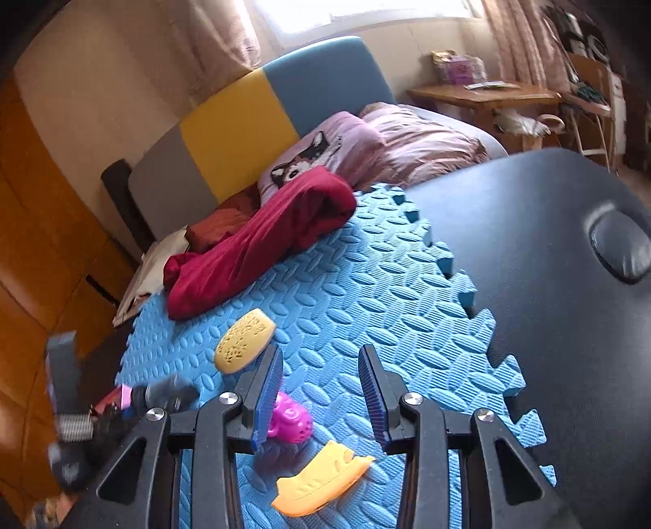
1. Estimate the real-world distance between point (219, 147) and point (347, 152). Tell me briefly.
The Euclidean distance from point (219, 147) to point (347, 152) measures 21.3 inches.
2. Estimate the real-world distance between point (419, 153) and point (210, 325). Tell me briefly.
The Euclidean distance from point (419, 153) to point (210, 325) measures 17.5 inches.
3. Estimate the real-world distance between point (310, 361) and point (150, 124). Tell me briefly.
The Euclidean distance from point (310, 361) to point (150, 124) measures 50.5 inches.
